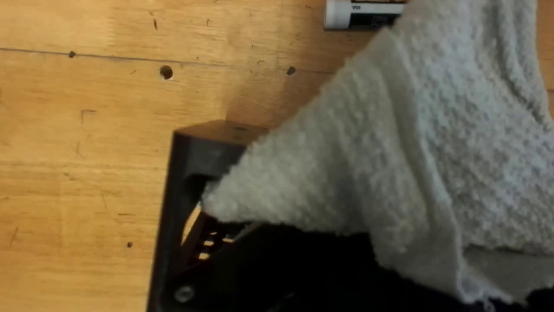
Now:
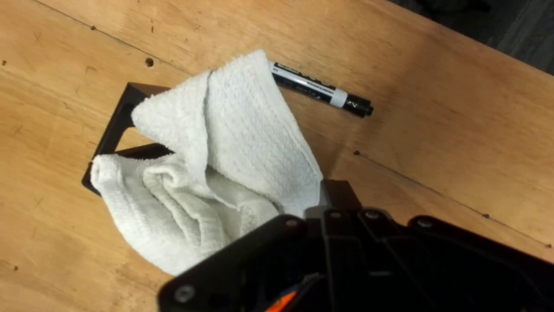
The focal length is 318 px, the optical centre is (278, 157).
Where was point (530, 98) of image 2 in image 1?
out of view
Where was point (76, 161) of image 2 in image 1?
[109, 248]
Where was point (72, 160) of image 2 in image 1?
[103, 249]
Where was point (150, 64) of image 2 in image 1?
[168, 74]
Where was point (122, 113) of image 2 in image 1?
moved
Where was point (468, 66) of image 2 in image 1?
out of view
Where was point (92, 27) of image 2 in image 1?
[71, 54]
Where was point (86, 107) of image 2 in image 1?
[99, 168]
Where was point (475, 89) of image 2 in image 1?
out of view
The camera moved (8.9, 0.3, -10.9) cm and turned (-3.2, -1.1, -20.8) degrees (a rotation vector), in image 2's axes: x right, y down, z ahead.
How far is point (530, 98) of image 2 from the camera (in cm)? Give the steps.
Match in image 1: out of view, so can't triangulate
Estimated depth: about 30.1 cm
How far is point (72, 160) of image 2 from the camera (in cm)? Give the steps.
Match in image 1: (103, 249)
Lens distortion: small
Corrected for the turn = (103, 249) rotated by (3.2, 1.1, 20.8) degrees = (95, 164)
Parallax in x = 95 - 72 = 23 px
Pixels from centre = 95 - 278 = -183 px
Depth = (focal length * move right - pixels from centre * move ahead) / parallax = (318 * 8.9 - (-183) * (-10.9)) / 23 = (2830.2 - 1994.7) / 23 = 835.5 / 23 = 36.3 cm
